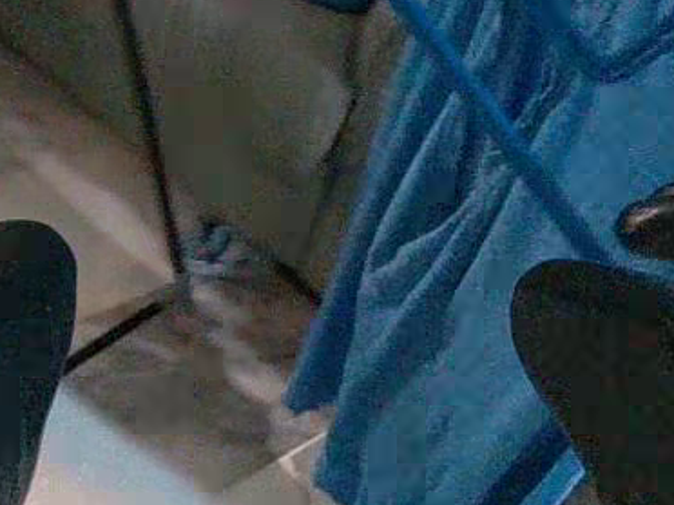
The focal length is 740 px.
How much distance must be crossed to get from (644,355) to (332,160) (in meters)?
0.720

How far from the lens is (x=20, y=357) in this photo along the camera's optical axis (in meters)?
0.077

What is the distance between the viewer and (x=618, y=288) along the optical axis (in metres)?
0.089

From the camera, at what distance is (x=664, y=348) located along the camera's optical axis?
0.250ft

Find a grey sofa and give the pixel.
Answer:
[196,31]

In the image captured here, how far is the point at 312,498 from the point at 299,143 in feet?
1.320

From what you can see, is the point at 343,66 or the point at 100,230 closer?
the point at 343,66

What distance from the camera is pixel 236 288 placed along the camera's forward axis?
3.272 feet

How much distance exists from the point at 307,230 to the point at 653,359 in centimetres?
79.4

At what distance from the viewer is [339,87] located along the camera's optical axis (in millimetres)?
740

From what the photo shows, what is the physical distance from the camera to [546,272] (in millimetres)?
104

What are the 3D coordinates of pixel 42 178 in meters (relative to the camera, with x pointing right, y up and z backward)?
(-0.438, 0.110, -1.051)

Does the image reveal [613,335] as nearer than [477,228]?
Yes

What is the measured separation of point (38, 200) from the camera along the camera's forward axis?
1020mm

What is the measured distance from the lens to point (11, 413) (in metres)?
0.075

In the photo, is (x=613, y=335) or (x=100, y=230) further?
(x=100, y=230)

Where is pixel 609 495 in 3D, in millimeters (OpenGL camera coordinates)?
(30, -27, -87)
